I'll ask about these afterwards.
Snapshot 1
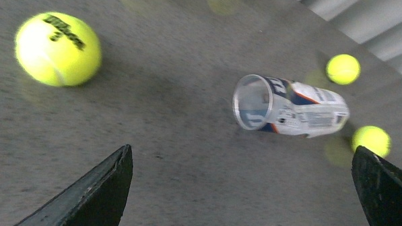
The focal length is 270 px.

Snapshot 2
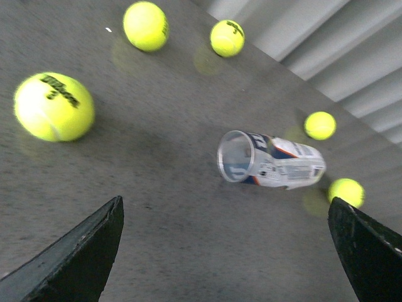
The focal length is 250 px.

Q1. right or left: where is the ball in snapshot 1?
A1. left

